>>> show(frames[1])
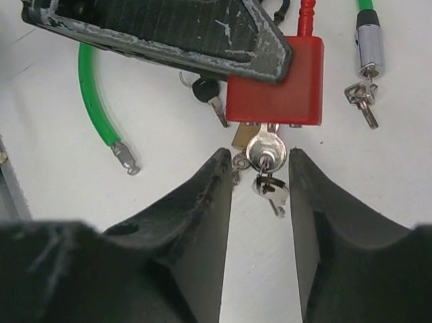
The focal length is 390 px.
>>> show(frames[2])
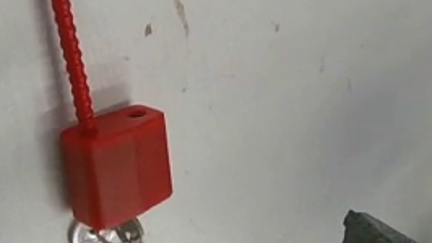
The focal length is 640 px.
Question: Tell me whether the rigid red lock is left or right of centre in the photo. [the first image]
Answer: Right

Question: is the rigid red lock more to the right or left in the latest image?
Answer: Left

